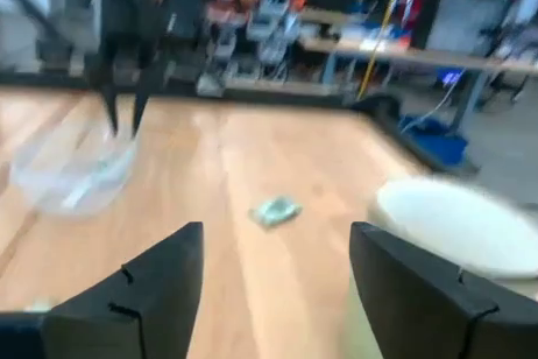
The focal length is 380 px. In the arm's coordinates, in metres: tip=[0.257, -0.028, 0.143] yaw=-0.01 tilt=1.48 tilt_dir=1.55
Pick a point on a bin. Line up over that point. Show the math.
Bin: pixel (459, 222)
Where the gripper would land: below the picture
Gap right in the picture ~ 0.110 m
Gap up in the picture ~ 0.077 m
Picture right, in the arm's axes = (cos(yaw), sin(yaw)) = (cos(-0.01), sin(-0.01)) = (1.000, -0.010)
Picture up, in the arm's axes = (-sin(yaw), cos(yaw)) = (0.010, 1.000)
Move = gap right * picture right + gap up * picture up = 0.110 * (1.000, -0.010) + 0.077 * (0.010, 1.000) = (0.111, 0.076) m
Target = tip + move = (0.257, -0.028) + (0.111, 0.076) = (0.368, 0.048) m
Length of the move = sqrt(0.111**2 + 0.076**2) = 0.135 m
Lined up before the move (within 0.02 m)? 0.135 >= 0.02, so no
